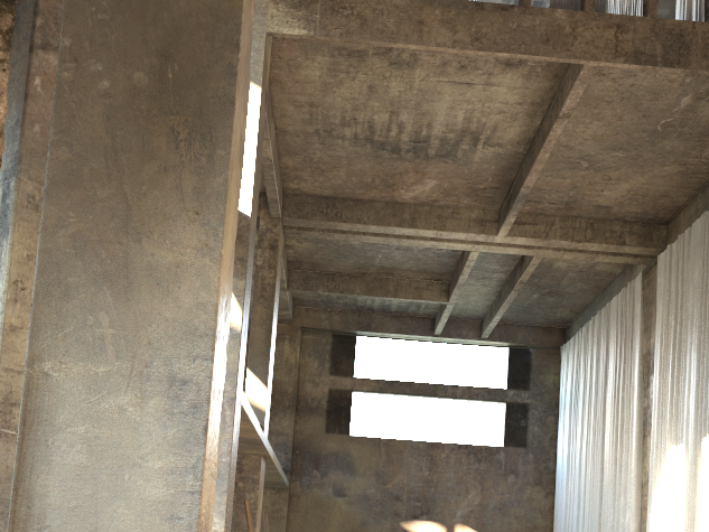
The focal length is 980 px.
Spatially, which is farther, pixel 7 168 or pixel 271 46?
pixel 271 46

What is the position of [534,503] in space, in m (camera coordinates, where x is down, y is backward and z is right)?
(7.04, -28.75, 5.43)

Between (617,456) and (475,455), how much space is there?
758 cm

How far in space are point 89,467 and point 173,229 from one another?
1.51 meters

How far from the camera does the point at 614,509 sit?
21932mm

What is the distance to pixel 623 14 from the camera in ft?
48.4

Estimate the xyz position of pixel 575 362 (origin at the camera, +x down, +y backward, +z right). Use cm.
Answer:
(267, -2756, 620)

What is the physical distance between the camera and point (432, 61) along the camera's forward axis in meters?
15.7

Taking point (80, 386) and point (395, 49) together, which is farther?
point (395, 49)

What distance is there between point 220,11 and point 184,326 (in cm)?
198

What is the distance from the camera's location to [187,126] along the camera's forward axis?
6.27m

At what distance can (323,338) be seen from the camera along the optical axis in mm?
30093

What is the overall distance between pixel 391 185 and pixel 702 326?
6.68 metres

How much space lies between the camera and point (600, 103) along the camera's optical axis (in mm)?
16516

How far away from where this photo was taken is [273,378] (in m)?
29.4

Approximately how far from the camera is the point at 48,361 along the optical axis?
582cm

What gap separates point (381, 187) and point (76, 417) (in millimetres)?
15197

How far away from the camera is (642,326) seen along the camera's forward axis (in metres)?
21.8

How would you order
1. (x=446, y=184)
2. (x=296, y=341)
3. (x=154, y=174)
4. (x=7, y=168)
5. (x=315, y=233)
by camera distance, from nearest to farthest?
(x=154, y=174), (x=7, y=168), (x=446, y=184), (x=315, y=233), (x=296, y=341)

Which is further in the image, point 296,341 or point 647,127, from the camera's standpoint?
point 296,341

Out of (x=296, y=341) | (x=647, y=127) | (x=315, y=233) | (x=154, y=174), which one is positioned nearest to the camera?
(x=154, y=174)

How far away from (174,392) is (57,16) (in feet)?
11.2

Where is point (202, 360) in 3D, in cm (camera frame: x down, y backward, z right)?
(55, -585, -90)
